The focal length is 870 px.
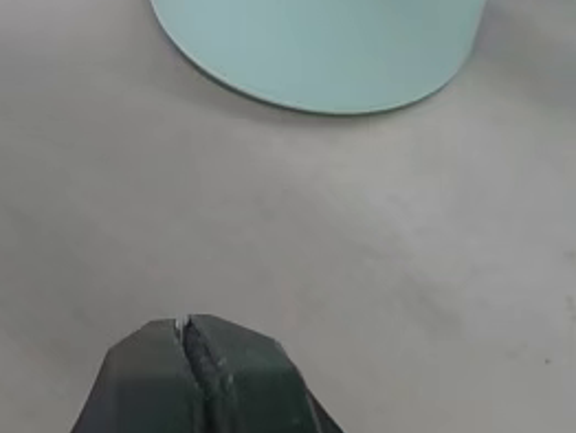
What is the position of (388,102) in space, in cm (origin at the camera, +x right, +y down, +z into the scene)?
(2.0, -2.4, 19.4)

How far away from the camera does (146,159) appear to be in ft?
0.581

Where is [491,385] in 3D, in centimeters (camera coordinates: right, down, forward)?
(3.5, 2.9, 15.5)

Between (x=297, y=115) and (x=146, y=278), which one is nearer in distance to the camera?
(x=146, y=278)

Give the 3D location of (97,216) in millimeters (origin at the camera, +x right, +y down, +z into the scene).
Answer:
(-37, 0, 165)

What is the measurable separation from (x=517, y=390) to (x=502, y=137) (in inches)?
2.48

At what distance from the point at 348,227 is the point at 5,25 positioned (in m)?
0.093

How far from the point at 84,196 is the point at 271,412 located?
10.7cm

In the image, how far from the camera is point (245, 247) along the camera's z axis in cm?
16.6

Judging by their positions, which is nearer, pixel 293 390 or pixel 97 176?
pixel 293 390

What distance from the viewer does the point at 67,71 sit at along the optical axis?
0.190m

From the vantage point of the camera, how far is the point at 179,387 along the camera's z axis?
0.238ft

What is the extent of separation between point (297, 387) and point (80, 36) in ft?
0.478

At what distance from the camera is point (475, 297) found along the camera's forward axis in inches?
6.58

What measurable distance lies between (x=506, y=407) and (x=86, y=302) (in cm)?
7.5

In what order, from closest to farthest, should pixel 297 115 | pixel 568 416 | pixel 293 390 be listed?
pixel 293 390 < pixel 568 416 < pixel 297 115

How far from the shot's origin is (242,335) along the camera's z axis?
3.19 inches

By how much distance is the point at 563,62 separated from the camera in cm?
21.7

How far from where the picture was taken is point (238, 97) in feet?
0.634

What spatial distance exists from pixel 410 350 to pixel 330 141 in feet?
0.171

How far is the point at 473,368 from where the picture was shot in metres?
0.157

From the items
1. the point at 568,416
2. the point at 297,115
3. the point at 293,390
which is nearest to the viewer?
the point at 293,390

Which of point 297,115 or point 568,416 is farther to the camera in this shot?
point 297,115
